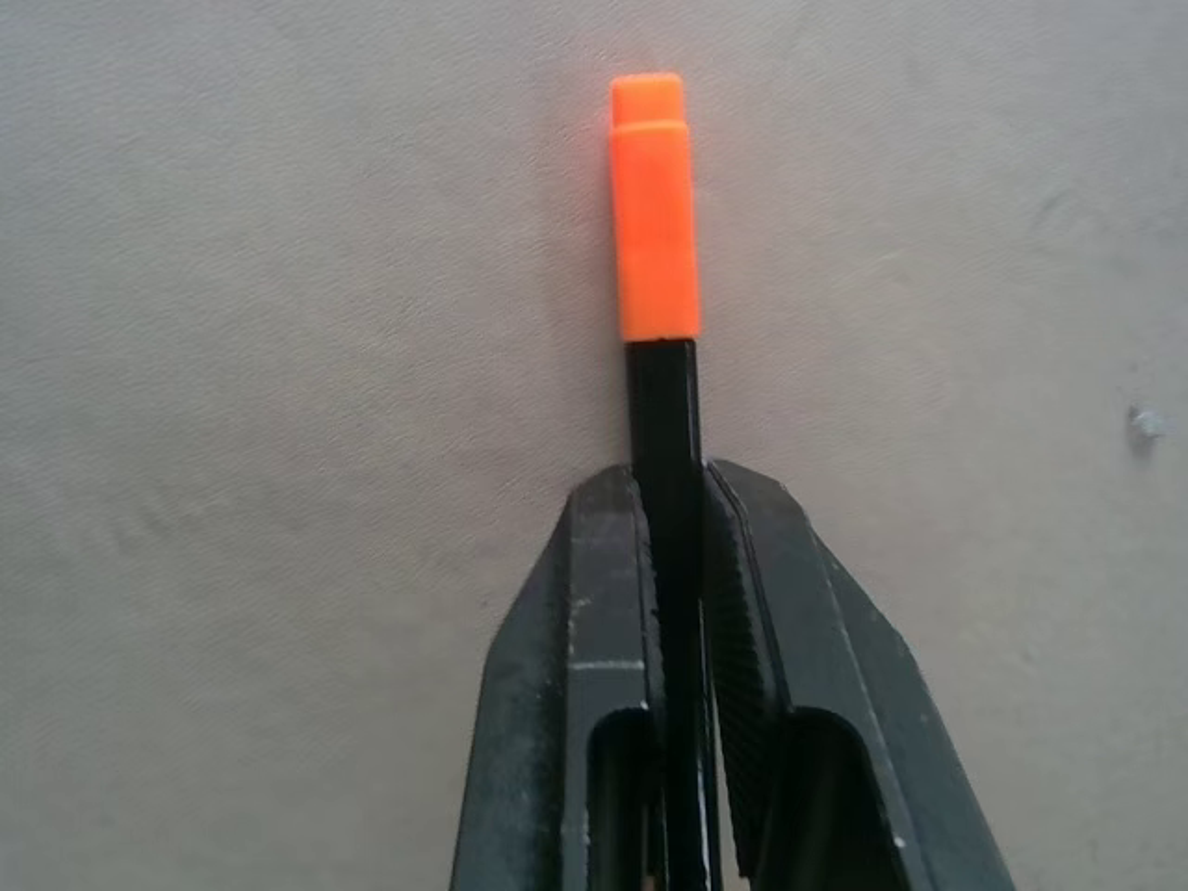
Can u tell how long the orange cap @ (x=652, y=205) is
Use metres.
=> It comes to about 0.035 metres.
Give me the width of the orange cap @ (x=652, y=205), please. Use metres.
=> Somewhere near 0.011 metres.
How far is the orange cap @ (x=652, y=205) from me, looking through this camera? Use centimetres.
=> The camera is 9.7 centimetres from the orange cap @ (x=652, y=205).
